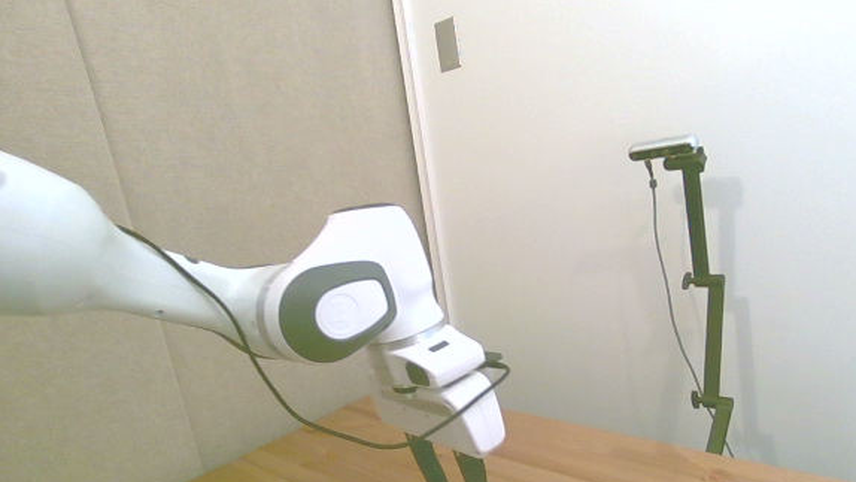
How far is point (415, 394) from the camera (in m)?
0.625
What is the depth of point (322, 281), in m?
0.500
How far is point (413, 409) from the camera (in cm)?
63.5
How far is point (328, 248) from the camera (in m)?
0.530
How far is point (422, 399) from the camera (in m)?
0.616
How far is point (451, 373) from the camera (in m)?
0.548
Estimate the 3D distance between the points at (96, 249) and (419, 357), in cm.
27.1
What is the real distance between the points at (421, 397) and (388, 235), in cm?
17.4
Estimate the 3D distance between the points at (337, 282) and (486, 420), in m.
0.188
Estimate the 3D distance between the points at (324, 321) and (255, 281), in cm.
10.5
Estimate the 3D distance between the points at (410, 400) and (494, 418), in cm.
11.5
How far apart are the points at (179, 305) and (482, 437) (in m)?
0.302
